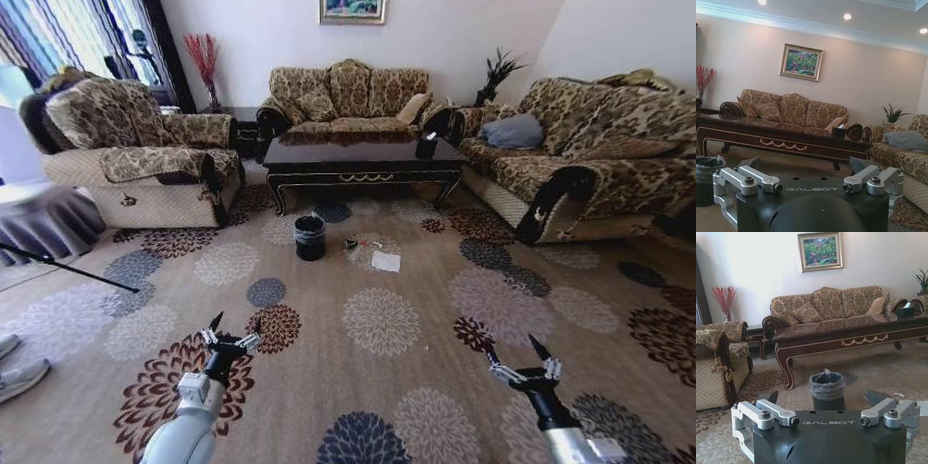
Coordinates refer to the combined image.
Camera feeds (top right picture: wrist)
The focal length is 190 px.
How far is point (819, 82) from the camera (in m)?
3.880
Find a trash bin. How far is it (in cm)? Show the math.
Location: (702, 180)
Opposite edges: (703, 206), (707, 156)
Size in pixels = √((707 − 703)² + (206 − 156)²) = 50 px
True size ≈ 34.0 cm
Distance from the camera = focal length × true size ÷ size in pixels = 190 × 34.0 ÷ 50 = 129.2 cm
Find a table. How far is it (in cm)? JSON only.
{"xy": [779, 135], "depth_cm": 180.2}
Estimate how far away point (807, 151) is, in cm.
182.0
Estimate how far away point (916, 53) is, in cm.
392.8
